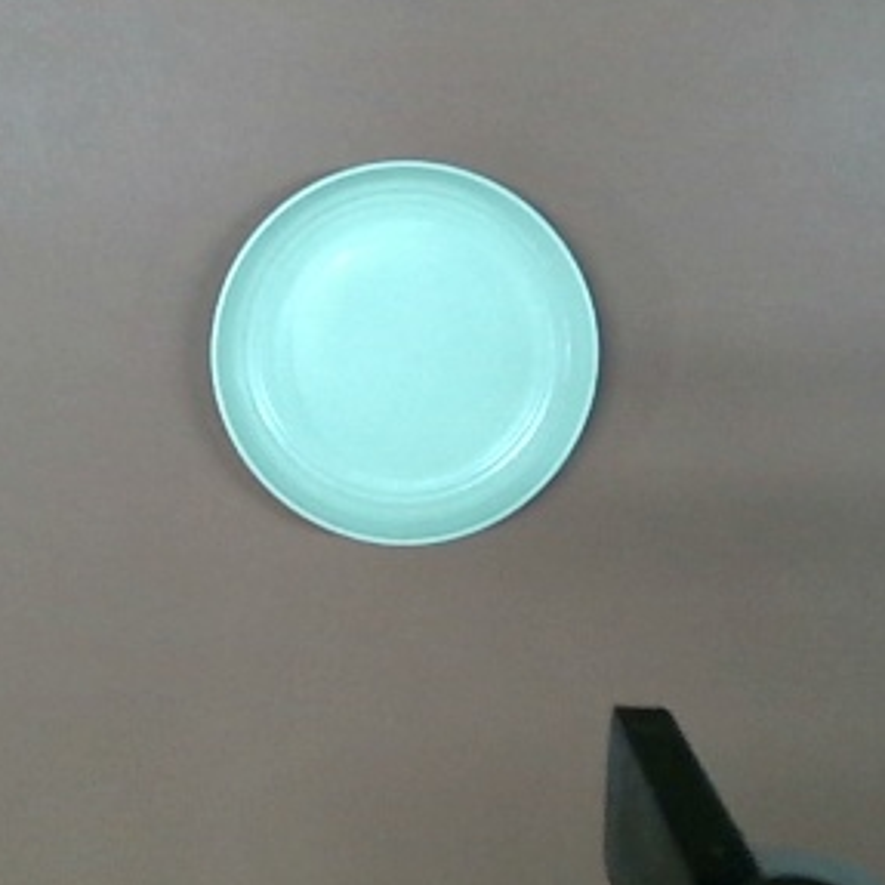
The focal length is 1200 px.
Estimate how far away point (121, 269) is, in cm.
64.8
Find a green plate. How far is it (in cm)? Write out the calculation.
Location: (402, 316)
Edge pixels: (269, 217), (542, 489)
Size in pixels = sqrt((542 - 269)^2 + (489 - 217)^2) = 385 px
Physical size ≈ 20.1 cm
Depth = focal length * physical size / size in pixels = 1200 * 20.1 / 385 = 62.6 cm
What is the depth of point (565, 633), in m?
0.659
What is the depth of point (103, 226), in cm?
64.6
